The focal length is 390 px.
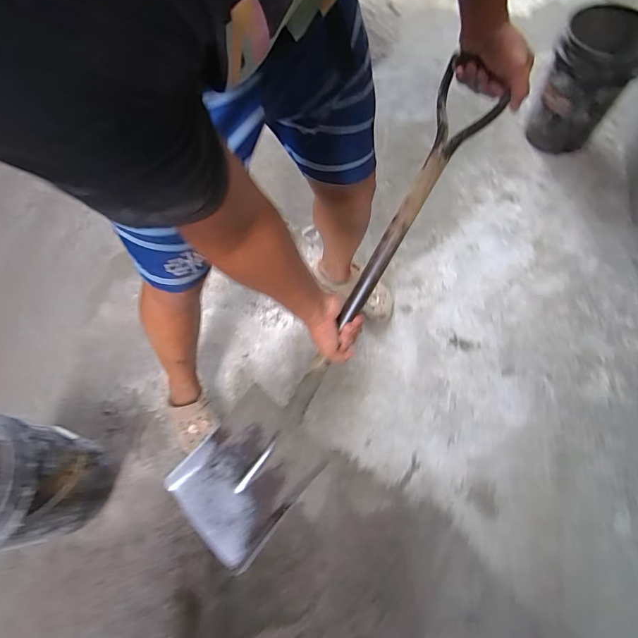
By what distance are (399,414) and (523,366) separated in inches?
15.76

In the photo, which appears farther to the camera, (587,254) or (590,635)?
(587,254)

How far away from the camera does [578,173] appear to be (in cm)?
141.3

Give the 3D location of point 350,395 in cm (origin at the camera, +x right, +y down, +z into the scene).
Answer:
(9.4, 22.8, 117.1)

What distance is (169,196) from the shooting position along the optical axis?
273 millimetres

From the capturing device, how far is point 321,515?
1014 mm

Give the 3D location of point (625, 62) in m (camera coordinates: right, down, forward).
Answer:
(0.949, -0.794, 1.162)

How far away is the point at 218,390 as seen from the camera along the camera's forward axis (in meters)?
1.204

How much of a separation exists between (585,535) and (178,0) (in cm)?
131.5

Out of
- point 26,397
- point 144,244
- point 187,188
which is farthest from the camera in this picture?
point 26,397

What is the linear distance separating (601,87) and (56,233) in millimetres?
1892

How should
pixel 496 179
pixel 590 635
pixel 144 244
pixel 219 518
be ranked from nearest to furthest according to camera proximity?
pixel 144 244
pixel 219 518
pixel 590 635
pixel 496 179

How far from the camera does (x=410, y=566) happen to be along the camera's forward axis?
922mm

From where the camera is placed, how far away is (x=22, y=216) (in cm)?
153.1

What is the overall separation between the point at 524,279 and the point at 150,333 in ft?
3.667

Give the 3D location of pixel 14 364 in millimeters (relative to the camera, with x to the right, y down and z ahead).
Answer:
(-956, 143, 1280)

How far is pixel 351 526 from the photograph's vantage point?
99.8 cm

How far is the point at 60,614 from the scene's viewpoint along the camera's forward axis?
97.4 centimetres

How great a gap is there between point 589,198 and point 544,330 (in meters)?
0.565

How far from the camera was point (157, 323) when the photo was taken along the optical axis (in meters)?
0.859

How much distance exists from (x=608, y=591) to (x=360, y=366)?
80.9 cm

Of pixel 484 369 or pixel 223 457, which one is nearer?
pixel 223 457

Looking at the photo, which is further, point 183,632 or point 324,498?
point 324,498
